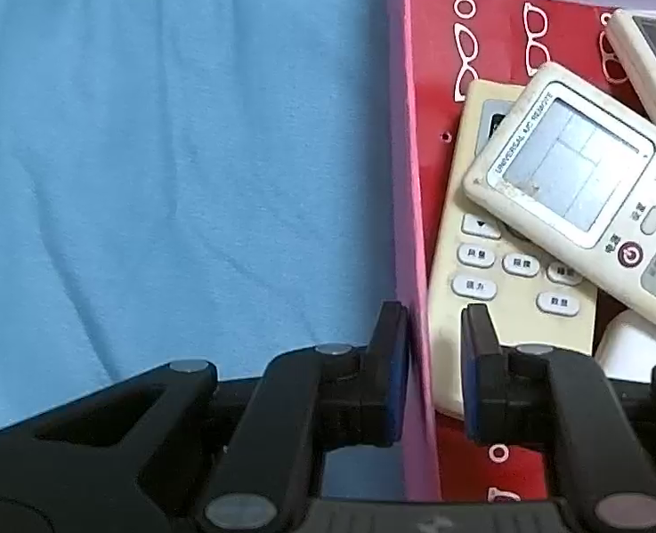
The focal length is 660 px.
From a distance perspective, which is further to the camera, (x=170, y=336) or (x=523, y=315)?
(x=170, y=336)

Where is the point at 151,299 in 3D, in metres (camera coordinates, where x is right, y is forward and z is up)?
(-0.066, 0.244, -0.013)

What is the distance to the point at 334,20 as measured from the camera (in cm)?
29.7

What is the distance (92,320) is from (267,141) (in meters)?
0.102

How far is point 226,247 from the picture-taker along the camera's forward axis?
25.2 cm

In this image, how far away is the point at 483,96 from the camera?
9.22 inches

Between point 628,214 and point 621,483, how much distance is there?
14.6 centimetres

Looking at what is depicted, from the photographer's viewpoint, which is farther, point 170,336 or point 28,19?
point 28,19

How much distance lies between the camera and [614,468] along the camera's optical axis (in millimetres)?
67

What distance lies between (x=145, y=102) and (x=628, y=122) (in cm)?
19.9

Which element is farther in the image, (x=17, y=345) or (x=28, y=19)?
(x=28, y=19)

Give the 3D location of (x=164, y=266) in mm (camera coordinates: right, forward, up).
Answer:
(-62, 249, -1)

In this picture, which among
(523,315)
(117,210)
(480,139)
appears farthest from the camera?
(117,210)

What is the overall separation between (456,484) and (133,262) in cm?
14.2

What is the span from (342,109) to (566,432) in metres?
0.218

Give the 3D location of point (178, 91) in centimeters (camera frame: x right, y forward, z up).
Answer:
(-6.7, 28.3, 7.5)

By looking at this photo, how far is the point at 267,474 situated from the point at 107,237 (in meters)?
0.203

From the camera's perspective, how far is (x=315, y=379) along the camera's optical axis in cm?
9.6

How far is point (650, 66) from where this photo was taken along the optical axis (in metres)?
0.241

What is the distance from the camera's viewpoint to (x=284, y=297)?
24.3 centimetres

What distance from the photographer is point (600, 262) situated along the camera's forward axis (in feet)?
0.634

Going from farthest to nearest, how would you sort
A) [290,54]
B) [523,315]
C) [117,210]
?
[290,54] → [117,210] → [523,315]

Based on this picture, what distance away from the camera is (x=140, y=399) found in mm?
88
